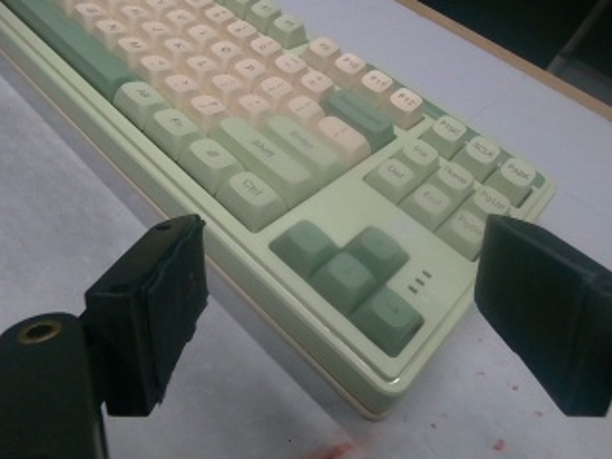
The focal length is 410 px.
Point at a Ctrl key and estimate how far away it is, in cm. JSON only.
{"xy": [249, 197], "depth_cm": 15.2}
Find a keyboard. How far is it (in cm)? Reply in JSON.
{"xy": [268, 136], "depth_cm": 18.1}
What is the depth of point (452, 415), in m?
0.147
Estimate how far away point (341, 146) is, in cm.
18.3
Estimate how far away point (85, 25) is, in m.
0.206
